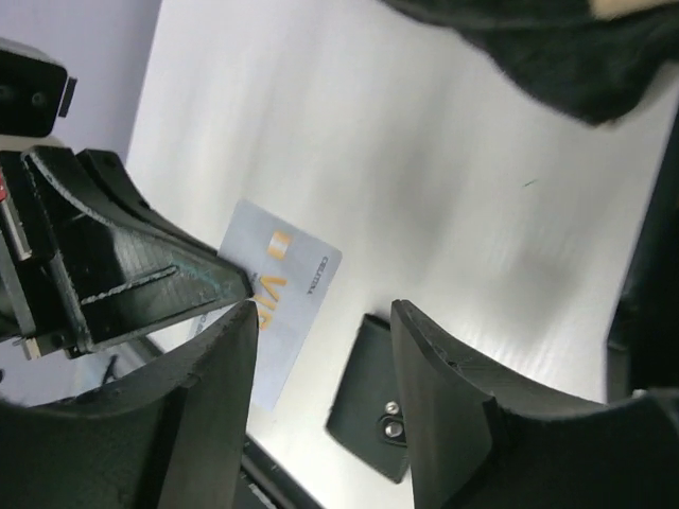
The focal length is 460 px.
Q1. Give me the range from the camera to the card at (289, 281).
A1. The depth is 7.6 in.

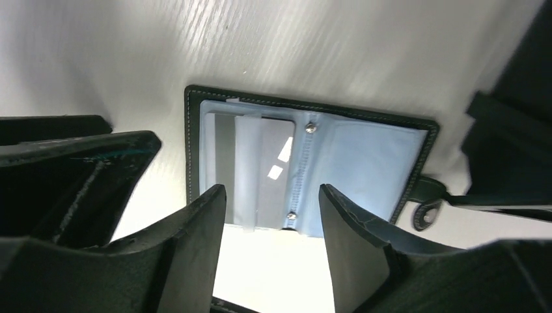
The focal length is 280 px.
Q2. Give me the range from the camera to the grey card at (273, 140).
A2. The depth is 6.9 in.

